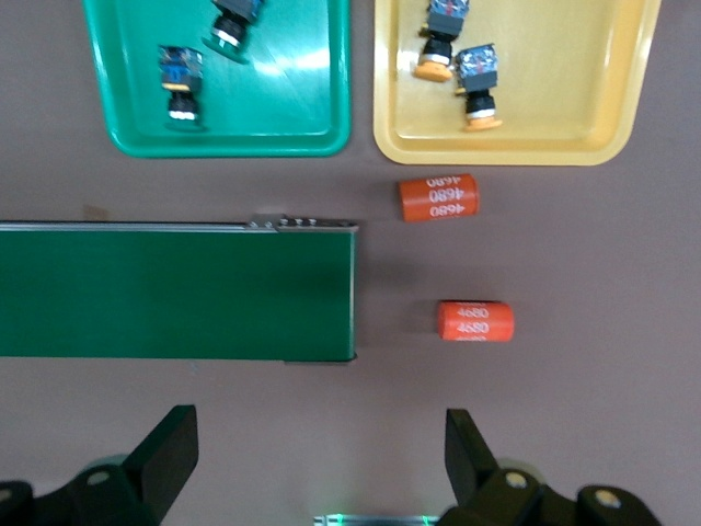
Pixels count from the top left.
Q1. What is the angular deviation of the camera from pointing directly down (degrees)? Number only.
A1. 20

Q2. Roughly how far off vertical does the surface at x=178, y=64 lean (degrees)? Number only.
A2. 74

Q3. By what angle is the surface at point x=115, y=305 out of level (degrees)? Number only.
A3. 1

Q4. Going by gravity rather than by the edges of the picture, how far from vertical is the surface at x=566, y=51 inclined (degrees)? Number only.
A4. 89

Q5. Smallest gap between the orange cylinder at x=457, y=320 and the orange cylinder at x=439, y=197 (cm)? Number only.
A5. 11

